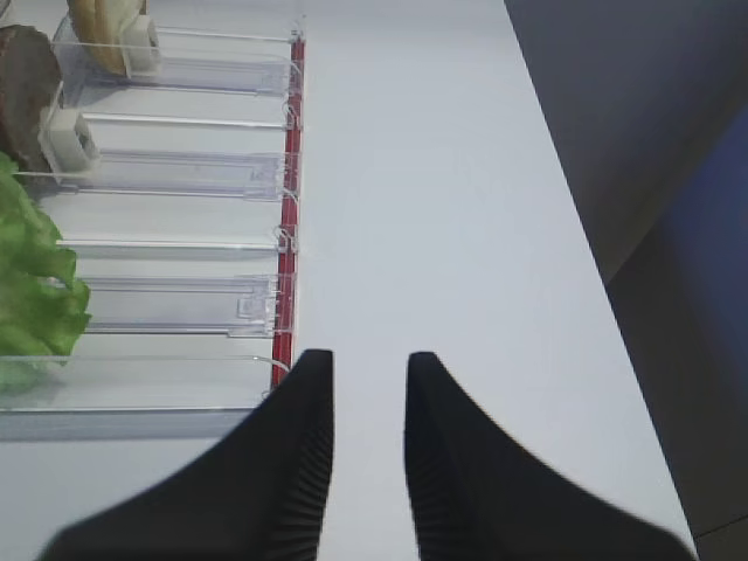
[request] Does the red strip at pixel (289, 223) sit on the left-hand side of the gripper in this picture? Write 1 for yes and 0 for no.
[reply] 1
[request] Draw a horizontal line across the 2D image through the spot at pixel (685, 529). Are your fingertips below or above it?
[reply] above
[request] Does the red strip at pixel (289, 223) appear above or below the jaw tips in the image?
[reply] above
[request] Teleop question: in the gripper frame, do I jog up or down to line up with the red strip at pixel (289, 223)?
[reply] down
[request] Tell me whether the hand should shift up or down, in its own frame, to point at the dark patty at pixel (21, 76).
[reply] up
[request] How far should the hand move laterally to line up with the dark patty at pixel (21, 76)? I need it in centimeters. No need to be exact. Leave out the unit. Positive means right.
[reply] -19
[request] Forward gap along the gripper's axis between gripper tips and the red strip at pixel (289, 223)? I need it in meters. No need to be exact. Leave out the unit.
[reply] 0.25
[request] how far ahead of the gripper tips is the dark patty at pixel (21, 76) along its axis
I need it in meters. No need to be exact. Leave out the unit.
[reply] 0.22
